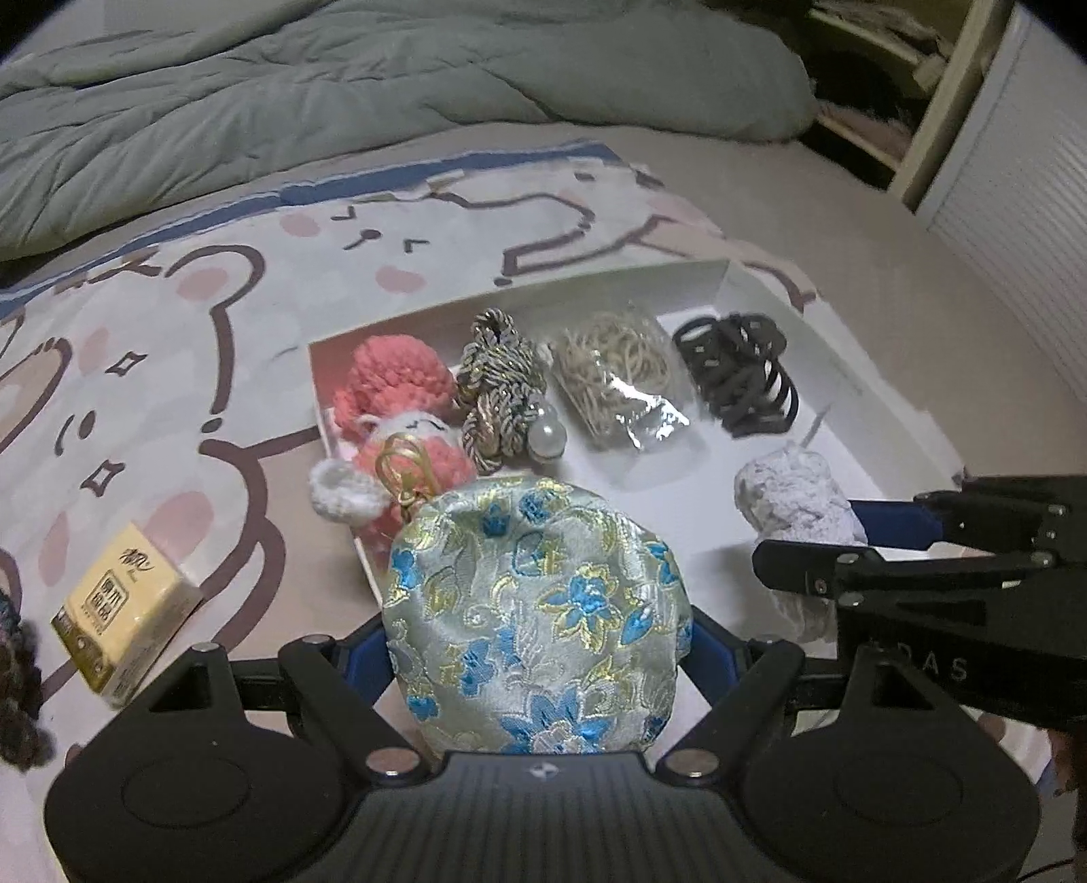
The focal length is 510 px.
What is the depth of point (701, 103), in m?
0.671
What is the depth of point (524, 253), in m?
0.385
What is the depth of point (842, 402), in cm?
30.8
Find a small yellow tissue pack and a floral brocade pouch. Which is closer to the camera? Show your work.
Small yellow tissue pack: pixel (126, 608), depth: about 16.4 cm
Floral brocade pouch: pixel (537, 617), depth: about 12.1 cm
Compare the depths: 12.1 < 16.4
Closer: floral brocade pouch
